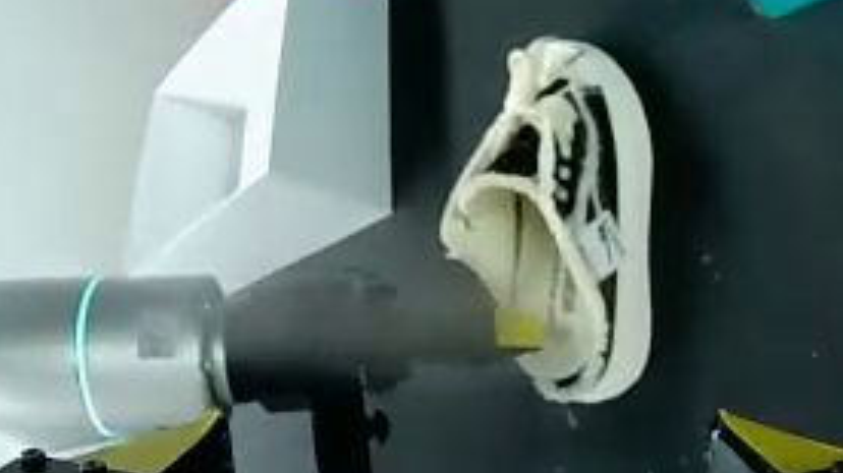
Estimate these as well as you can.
[request] i wonder if the sneaker @ (548, 202) is wider than 20 cm
[reply] No.
[request] Report the longest visible dimension of the sneaker @ (548, 202). Answer in a sentence.
[reply] The longest measurement of the sneaker @ (548, 202) is around 24.3 cm.
[request] depth of the sneaker @ (548, 202)
Answer in a sentence.
[reply] The image puts the sneaker @ (548, 202) at a depth of 37.6 cm.
